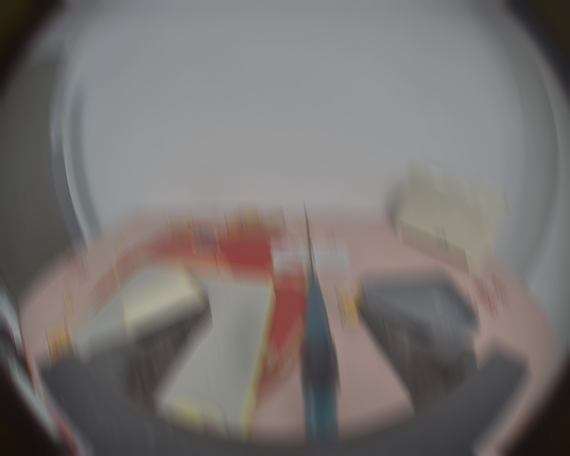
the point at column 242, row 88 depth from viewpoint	0.298 metres
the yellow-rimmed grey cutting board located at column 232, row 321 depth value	0.143 metres
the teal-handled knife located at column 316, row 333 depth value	0.090 metres
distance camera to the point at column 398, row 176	0.367 metres
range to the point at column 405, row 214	0.293 metres
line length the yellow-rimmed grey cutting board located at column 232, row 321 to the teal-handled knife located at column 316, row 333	0.097 metres
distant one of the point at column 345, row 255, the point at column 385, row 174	The point at column 385, row 174
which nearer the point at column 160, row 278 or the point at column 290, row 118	The point at column 160, row 278
